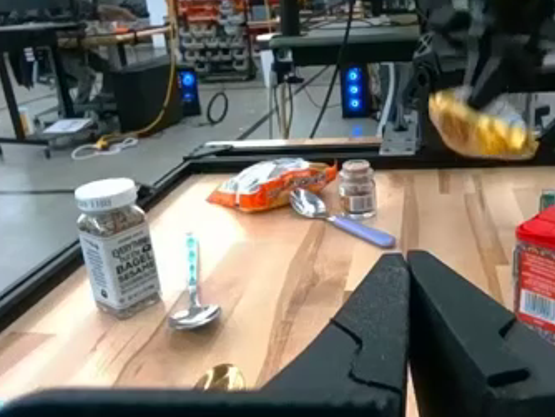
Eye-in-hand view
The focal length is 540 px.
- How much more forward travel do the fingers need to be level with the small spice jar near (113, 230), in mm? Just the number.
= 290
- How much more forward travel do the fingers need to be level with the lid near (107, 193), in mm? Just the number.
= 296
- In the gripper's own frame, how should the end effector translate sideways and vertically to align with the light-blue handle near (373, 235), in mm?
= right 8; down 188
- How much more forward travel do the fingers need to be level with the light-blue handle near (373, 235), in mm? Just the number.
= 407
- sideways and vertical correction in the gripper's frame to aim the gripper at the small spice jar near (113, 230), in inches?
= left 8.0; down 5.0
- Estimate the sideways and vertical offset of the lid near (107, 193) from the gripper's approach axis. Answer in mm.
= left 206; down 99
